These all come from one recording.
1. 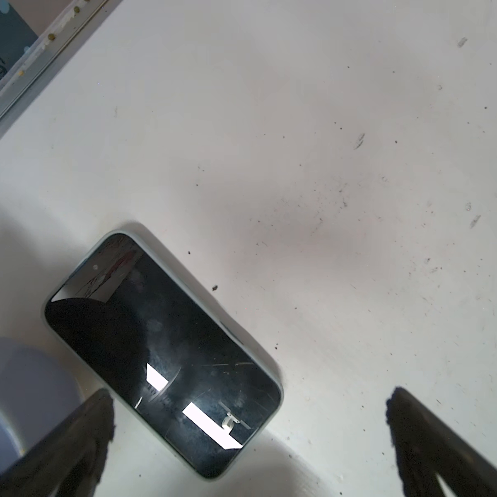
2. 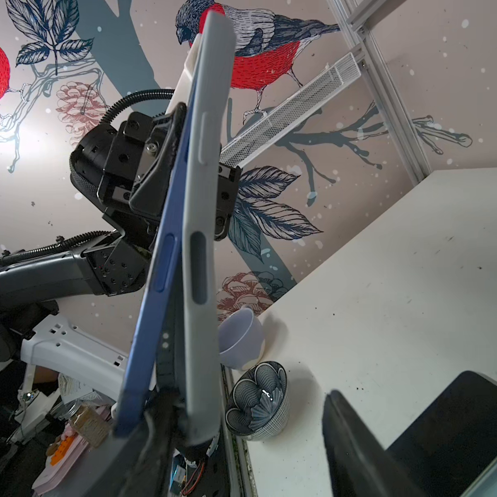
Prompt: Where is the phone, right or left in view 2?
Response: right

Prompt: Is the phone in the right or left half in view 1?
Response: left

